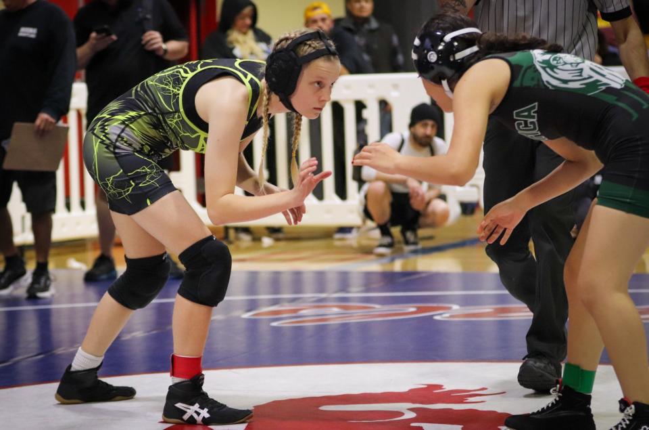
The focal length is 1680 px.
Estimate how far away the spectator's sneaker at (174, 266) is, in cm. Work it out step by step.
Opposite edges: (170, 256), (172, 279)
Real size across the line of sight ~ 15.9 cm
Size in the image = sqrt((172 - 170)**2 + (279 - 256)**2) = 23 px
Depth = focal length * real size / size in the image = 1680 * 15.9 / 23 = 1161.4 cm
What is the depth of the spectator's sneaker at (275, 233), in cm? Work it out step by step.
Opposite edges: (266, 230), (284, 230)
Real size across the line of sight ~ 18.1 cm
Size in the image = 284 - 266 = 18 px
Depth = focal length * real size / size in the image = 1680 * 18.1 / 18 = 1689.3 cm
